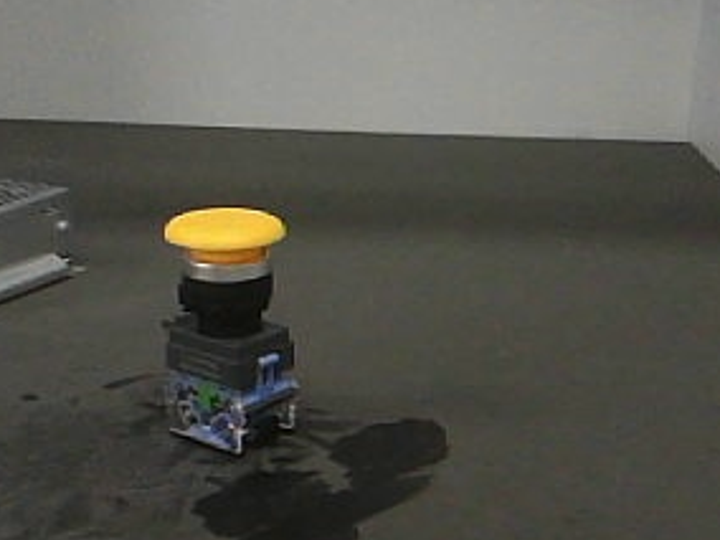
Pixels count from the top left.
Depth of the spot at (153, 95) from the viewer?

The spot at (153, 95) sits about 0.998 meters away.

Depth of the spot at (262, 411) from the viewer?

The spot at (262, 411) sits about 0.426 meters away.

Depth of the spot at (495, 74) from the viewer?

The spot at (495, 74) sits about 0.979 meters away.

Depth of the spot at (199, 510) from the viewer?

The spot at (199, 510) sits about 0.385 meters away.

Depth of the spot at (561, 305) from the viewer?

The spot at (561, 305) sits about 0.583 meters away.

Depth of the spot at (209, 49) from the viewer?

The spot at (209, 49) sits about 0.983 meters away.

